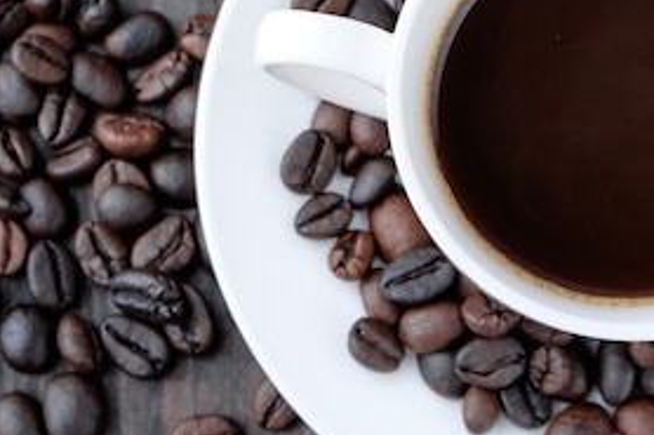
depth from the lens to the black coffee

0.398 m

